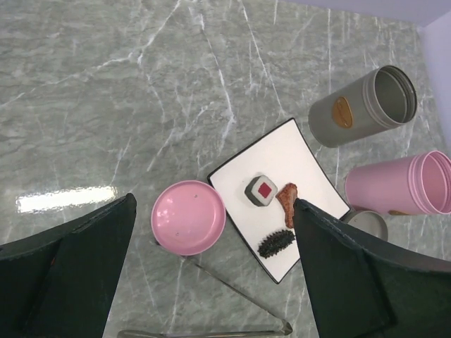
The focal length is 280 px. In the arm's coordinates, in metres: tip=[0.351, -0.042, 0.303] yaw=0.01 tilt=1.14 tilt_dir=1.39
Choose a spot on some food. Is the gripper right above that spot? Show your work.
Food: at (287, 196)
Going straight down, the gripper lands at: (145, 221)
Offset right in the picture ≈ 0.242 m
Offset up in the picture ≈ 0.050 m
Picture right, in the arm's axes = (cos(yaw), sin(yaw)) = (cos(0.01), sin(0.01)) = (1.000, 0.010)
Picture up, in the arm's axes = (-sin(yaw), cos(yaw)) = (-0.010, 1.000)
Move = offset right * picture right + offset up * picture up = 0.242 * (1.000, 0.010) + 0.050 * (-0.010, 1.000) = (0.241, 0.052) m
Goal = tip + move = (0.351, -0.042) + (0.241, 0.052) = (0.592, 0.010) m
Length of the move = sqrt(0.241^2 + 0.052^2) = 0.247 m
Lined up (within 0.02 m)? 0.247 >= 0.02, so no
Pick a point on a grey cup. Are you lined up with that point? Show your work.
Grey cup: at (376, 103)
Going straight down, the gripper lands at: (145, 221)
Offset right in the picture ≈ 0.315 m
Offset up in the picture ≈ 0.182 m
Picture right, in the arm's axes = (cos(yaw), sin(yaw)) = (cos(0.01), sin(0.01)) = (1.000, 0.010)
Picture up, in the arm's axes = (-sin(yaw), cos(yaw)) = (-0.010, 1.000)
Move = offset right * picture right + offset up * picture up = 0.315 * (1.000, 0.010) + 0.182 * (-0.010, 1.000) = (0.313, 0.185) m
Goal = tip + move = (0.351, -0.042) + (0.313, 0.185) = (0.664, 0.143) m
Length of the move = sqrt(0.313^2 + 0.185^2) = 0.364 m
Lined up (within 0.02 m)? 0.364 >= 0.02, so no
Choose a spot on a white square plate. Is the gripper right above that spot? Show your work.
White square plate: at (280, 156)
Going straight down, the gripper lands at: (145, 221)
Offset right in the picture ≈ 0.231 m
Offset up in the picture ≈ 0.123 m
Picture right, in the arm's axes = (cos(yaw), sin(yaw)) = (cos(0.01), sin(0.01)) = (1.000, 0.010)
Picture up, in the arm's axes = (-sin(yaw), cos(yaw)) = (-0.010, 1.000)
Move = offset right * picture right + offset up * picture up = 0.231 * (1.000, 0.010) + 0.123 * (-0.010, 1.000) = (0.230, 0.125) m
Goal = tip + move = (0.351, -0.042) + (0.230, 0.125) = (0.581, 0.083) m
Length of the move = sqrt(0.230^2 + 0.125^2) = 0.262 m
Lined up (within 0.02 m)? 0.262 >= 0.02, so no
